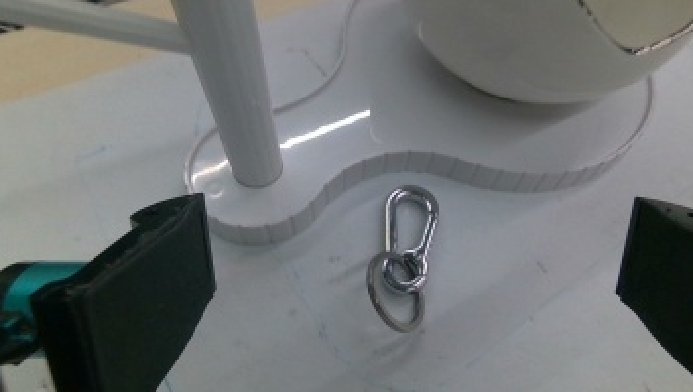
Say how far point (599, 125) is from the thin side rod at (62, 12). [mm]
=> 213 millimeters
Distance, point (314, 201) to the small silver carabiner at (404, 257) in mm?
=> 43 millimeters
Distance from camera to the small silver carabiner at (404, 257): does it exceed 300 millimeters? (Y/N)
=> N
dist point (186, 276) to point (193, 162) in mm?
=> 106 millimeters
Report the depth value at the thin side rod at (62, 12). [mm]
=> 95 millimeters
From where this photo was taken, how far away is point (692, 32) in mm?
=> 150 millimeters
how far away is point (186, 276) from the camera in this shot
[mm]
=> 81 millimeters
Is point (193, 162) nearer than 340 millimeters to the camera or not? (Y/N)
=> Y
